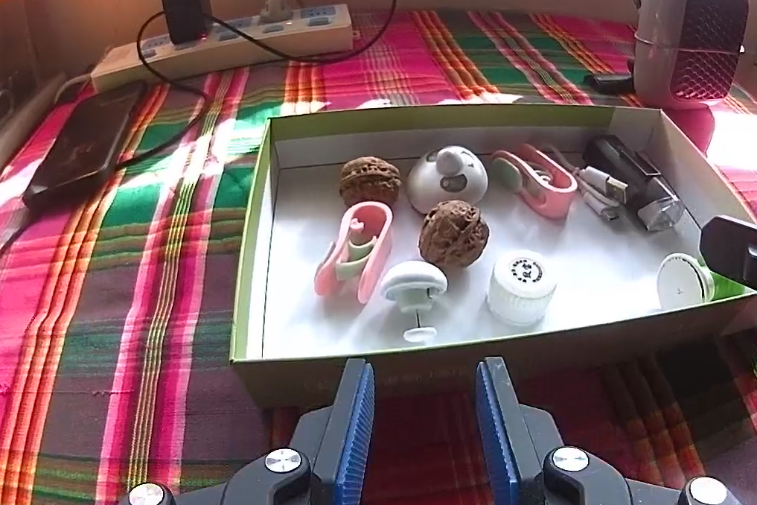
To grasp the white mushroom-shaped knob, the gripper must open about 2.0 cm.
The dark phone and the pink clip differ in depth, and the closer of them is the pink clip.
Of the green box and the round white toy, the camera is closer to the green box.
The white cap is at a depth of 17.6 cm.
